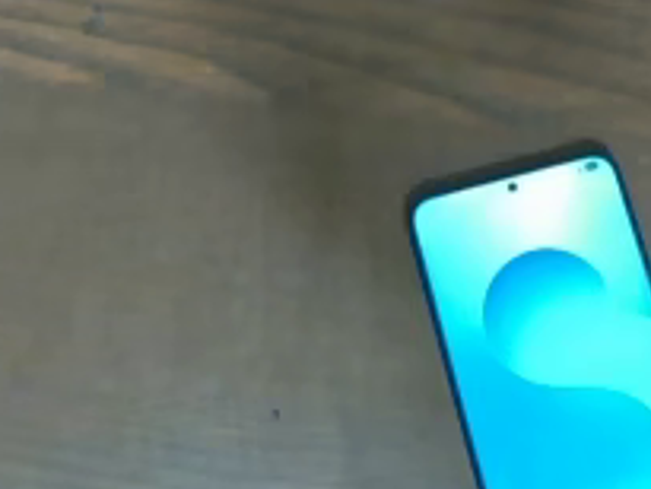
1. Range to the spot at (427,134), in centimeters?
Depth: 36.0 cm.
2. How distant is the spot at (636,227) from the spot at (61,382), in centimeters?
Somewhere around 19.7 cm.
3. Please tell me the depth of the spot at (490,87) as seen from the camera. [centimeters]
It's 36.2 cm away.
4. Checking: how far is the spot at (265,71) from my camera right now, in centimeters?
36.7 cm or so.
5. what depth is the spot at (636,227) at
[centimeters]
Approximately 34.2 cm.
